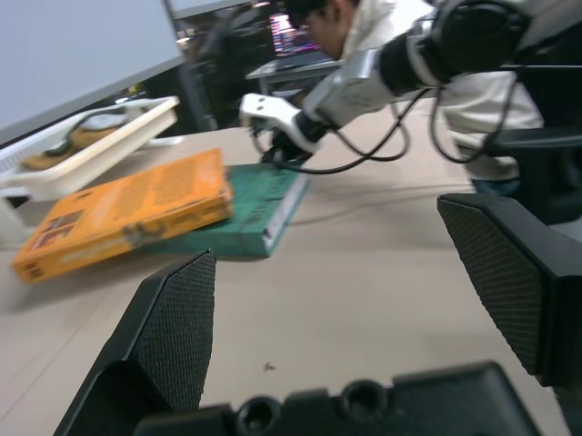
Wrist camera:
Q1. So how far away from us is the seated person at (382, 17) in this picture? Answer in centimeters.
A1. 81.8 cm.

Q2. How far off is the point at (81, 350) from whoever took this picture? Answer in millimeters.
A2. 302 mm.

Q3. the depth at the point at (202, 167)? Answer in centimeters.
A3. 42.1 cm.

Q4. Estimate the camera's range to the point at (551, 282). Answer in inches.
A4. 2.4 in.

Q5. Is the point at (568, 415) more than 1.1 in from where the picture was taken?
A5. Yes.

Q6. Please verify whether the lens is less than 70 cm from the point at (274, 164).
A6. Yes.

